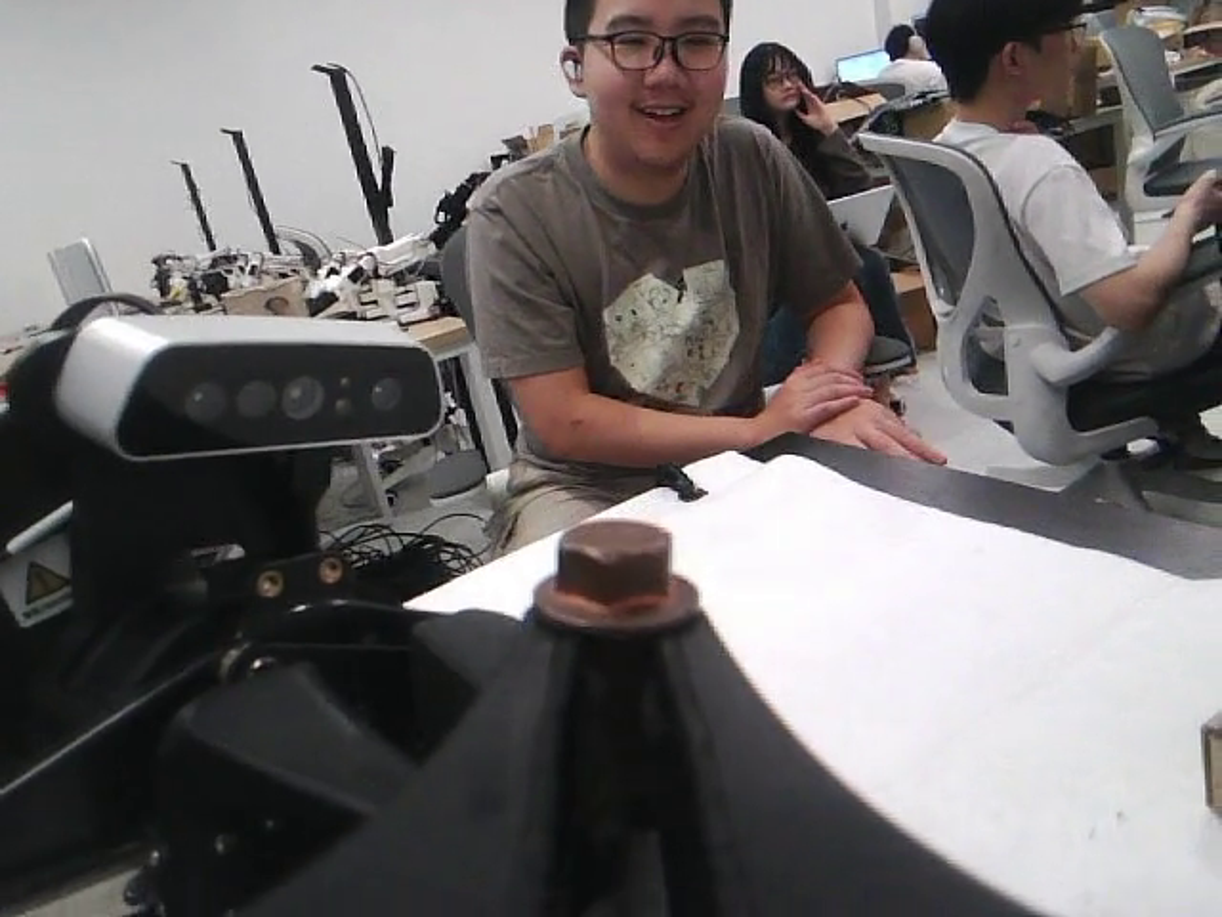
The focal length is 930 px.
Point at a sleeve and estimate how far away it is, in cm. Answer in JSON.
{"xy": [1072, 220], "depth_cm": 153.7}
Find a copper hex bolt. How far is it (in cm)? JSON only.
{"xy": [613, 583], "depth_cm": 10.1}
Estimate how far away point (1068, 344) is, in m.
1.752
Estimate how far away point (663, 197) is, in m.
1.122
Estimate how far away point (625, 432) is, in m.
1.082
